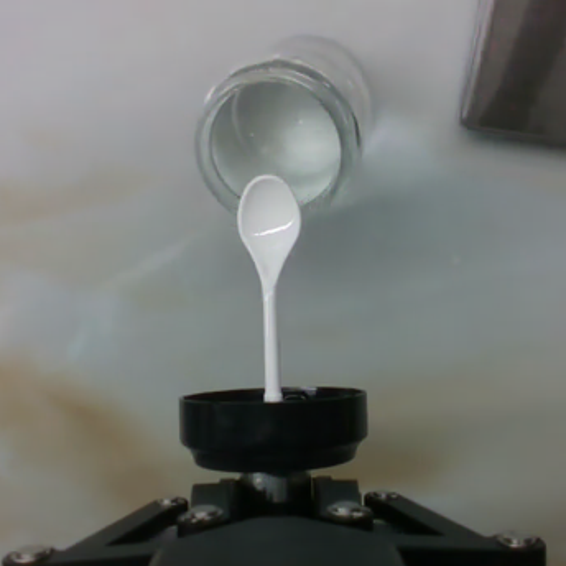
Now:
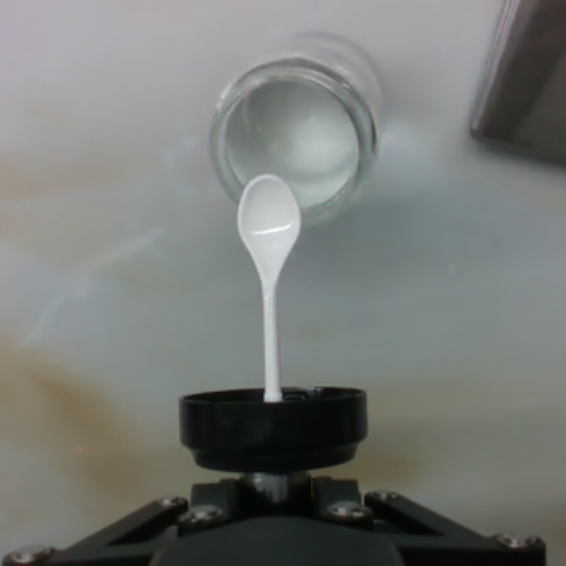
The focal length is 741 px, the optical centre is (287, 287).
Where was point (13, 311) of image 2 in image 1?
[27, 333]
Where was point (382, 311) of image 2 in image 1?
[389, 308]
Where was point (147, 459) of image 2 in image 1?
[168, 472]
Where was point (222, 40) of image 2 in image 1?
[209, 50]
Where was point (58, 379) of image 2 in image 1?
[75, 397]
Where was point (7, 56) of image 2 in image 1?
[2, 83]
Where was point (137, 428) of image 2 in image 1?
[156, 441]
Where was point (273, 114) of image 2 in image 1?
[263, 118]
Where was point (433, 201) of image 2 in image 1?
[430, 194]
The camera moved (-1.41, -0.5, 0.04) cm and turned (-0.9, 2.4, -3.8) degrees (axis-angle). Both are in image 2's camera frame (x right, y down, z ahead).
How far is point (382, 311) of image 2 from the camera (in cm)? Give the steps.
Match in image 1: (389, 308)
Lens distortion: small
Without the rotation = (389, 308) rotated by (0.9, -2.4, 3.8) degrees = (356, 302)
Disparity in x = 356 − 382 = -26 px
Pixels from centre = 356 − 287 = 69 px
Depth = (focal length × move right − pixels from centre × move ahead) ÷ disparity = (741 × (-1.41) − 69 × 0.04) ÷ (-26) = (-1044.81 − 2.76) ÷ (-26) = -1047.57 ÷ (-26) = 40.3 cm
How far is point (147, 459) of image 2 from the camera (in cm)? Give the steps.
Match in image 1: (168, 472)
Lens distortion: small
Without the rotation = (168, 472) rotated by (0.9, -2.4, 3.8) degrees = (125, 452)
Disparity in x = 125 − 147 = -22 px
Pixels from centre = 125 − 287 = -162 px
Depth = (focal length × move right − pixels from centre × move ahead) ÷ disparity = (741 × (-1.41) − (-162) × 0.04) ÷ (-22) = (-1044.81 − (-6.48)) ÷ (-22) = -1038.33 ÷ (-22) = 47.2 cm
